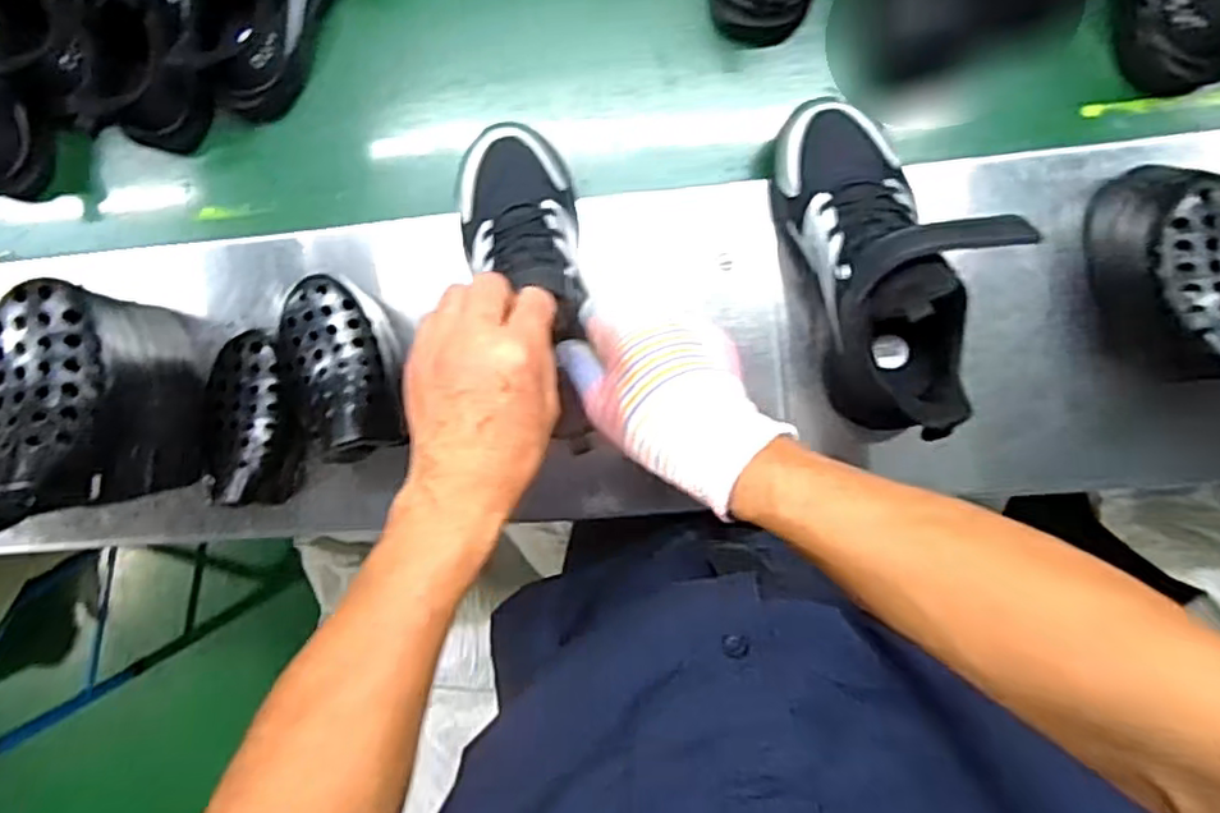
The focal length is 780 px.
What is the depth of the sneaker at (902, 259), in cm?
48.8
